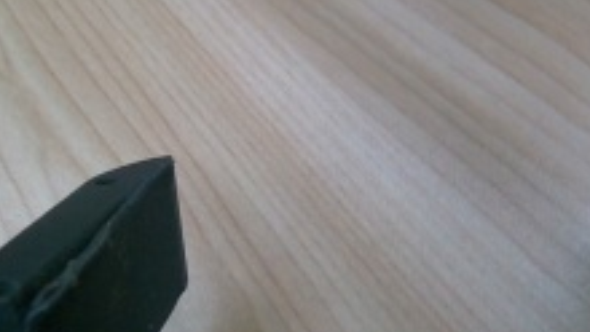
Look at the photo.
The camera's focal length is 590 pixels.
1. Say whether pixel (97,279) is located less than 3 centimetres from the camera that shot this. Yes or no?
no
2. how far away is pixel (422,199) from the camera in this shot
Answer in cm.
roughly 12.5 centimetres
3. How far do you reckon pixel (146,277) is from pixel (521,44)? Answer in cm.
roughly 10.4 centimetres
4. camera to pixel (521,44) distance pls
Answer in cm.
roughly 13.8 centimetres
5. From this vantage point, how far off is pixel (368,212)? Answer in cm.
roughly 12.5 centimetres
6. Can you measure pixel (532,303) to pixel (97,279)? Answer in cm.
roughly 8.2 centimetres
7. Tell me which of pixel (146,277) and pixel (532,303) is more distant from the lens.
pixel (532,303)
